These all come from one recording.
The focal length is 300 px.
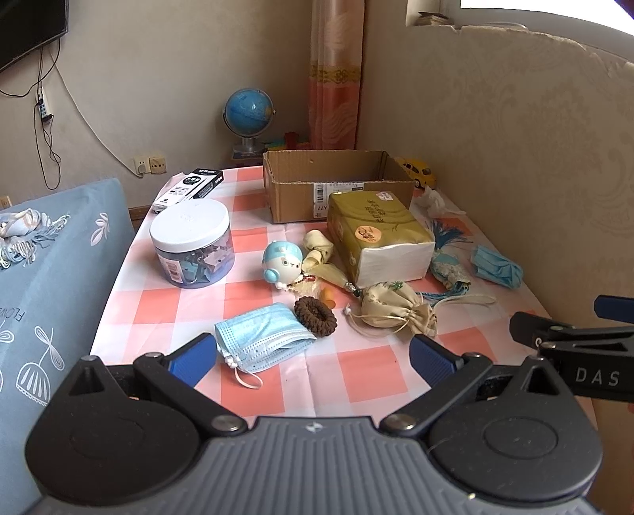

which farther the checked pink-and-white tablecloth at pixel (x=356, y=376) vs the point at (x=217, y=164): The point at (x=217, y=164).
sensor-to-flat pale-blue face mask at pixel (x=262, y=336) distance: 24.7 cm.
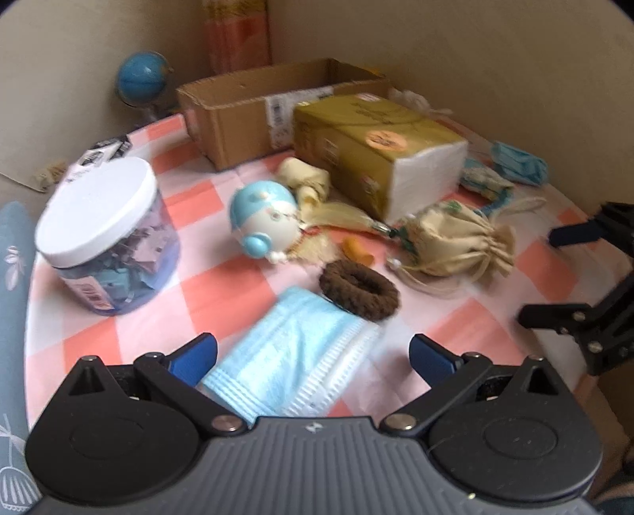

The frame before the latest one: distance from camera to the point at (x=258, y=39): 99.8 cm.
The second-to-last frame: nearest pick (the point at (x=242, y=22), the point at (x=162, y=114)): The point at (x=242, y=22).
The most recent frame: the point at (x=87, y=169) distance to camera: 27.9 cm.
